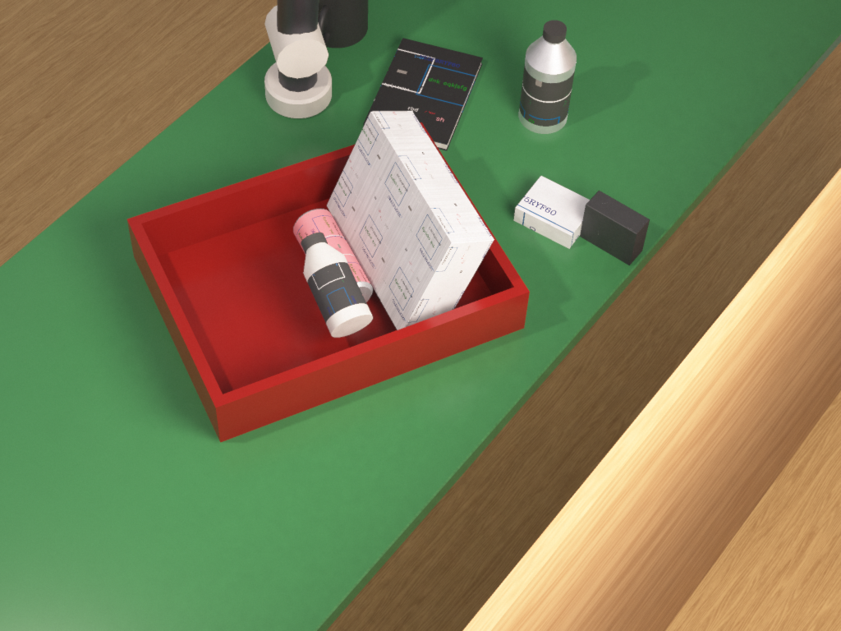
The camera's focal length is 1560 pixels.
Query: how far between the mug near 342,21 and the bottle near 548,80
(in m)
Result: Approx. 0.3 meters.
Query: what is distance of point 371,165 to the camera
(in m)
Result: Approx. 1.9 meters.
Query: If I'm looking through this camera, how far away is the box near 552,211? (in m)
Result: Approx. 2.0 meters.
